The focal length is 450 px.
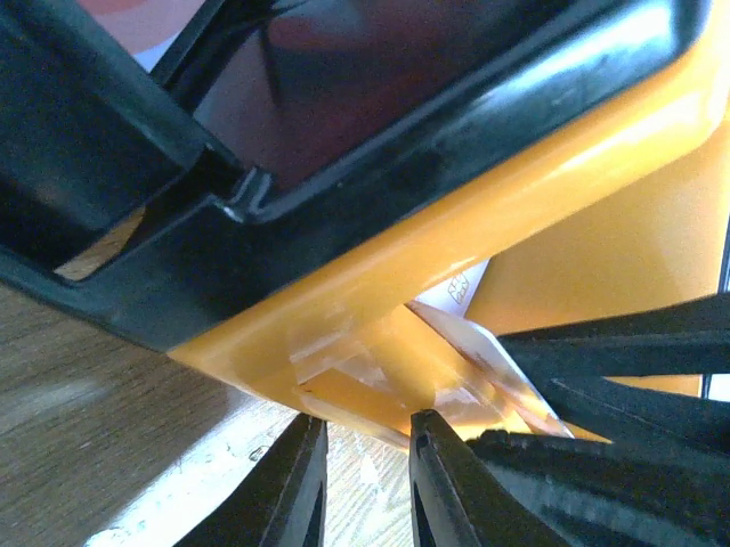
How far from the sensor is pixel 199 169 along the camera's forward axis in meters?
0.043

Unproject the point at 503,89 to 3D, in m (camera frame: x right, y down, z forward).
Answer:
(0.012, -0.016, 0.037)

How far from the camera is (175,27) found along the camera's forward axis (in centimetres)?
7.3

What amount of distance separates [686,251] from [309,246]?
0.444 feet

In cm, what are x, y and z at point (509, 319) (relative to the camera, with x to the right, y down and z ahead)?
(5.0, 1.4, 15.4)

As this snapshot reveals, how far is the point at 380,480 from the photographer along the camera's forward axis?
15.0 cm

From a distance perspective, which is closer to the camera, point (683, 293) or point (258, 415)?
point (258, 415)

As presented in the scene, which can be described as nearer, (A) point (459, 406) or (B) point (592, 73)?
(B) point (592, 73)

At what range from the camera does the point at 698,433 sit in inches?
3.97

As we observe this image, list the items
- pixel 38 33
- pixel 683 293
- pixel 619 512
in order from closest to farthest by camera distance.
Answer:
pixel 38 33
pixel 619 512
pixel 683 293

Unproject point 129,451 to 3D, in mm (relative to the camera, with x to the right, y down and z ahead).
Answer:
(-44, 33, 84)

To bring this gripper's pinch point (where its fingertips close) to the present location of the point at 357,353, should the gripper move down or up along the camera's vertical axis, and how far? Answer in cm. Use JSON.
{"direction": "up", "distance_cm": 2.3}

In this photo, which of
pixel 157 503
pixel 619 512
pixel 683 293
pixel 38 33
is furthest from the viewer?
pixel 683 293

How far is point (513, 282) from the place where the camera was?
0.161 metres

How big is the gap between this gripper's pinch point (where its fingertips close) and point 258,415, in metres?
0.028

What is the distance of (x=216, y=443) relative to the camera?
3.89 inches

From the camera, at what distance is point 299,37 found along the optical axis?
0.198 ft

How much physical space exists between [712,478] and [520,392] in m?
0.035

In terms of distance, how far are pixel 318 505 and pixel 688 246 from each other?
129 millimetres

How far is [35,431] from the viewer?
72 mm

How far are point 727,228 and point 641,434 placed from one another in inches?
2.96

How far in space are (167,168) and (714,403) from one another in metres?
0.125

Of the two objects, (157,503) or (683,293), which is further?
(683,293)

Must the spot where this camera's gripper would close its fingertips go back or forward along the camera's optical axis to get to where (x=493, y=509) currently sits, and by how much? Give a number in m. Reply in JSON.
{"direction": "back", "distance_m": 0.039}

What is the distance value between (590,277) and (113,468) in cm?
14.1

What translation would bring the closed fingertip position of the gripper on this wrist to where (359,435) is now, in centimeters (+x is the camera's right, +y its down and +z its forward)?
(-0.2, 1.4, 4.3)

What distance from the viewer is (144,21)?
70 millimetres
